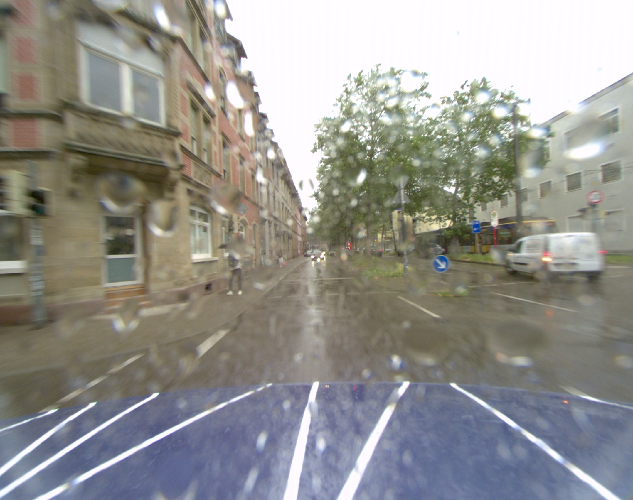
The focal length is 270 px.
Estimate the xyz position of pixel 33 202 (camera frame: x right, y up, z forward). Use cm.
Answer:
(-568, 95, 535)

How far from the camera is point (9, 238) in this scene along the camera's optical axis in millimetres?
6589

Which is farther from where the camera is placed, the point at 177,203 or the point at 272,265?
the point at 272,265

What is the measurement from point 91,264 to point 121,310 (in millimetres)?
1365

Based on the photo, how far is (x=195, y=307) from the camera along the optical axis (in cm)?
790

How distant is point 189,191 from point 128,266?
285cm

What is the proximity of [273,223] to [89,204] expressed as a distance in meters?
18.2

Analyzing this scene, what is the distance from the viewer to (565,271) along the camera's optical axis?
8971mm

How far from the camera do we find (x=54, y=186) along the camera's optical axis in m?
5.95

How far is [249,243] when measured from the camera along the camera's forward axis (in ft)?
53.2

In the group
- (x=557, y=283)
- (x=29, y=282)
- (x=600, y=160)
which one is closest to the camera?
(x=29, y=282)

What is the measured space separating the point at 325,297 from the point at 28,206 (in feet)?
26.6

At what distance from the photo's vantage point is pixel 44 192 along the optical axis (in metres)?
5.86

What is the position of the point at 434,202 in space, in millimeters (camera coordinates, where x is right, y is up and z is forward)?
(13046, 5279, 29595)

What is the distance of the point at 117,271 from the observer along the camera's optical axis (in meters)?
7.33

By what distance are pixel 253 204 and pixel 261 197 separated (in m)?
3.70

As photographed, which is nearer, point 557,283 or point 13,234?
point 13,234

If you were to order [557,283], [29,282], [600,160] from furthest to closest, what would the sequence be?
1. [600,160]
2. [557,283]
3. [29,282]

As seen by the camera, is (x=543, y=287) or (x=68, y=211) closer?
(x=68, y=211)

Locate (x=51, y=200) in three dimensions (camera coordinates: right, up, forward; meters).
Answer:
(-5.88, 1.11, 5.91)

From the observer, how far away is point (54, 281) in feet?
19.4

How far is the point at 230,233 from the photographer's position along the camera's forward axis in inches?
445

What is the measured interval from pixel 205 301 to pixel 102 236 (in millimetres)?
3452
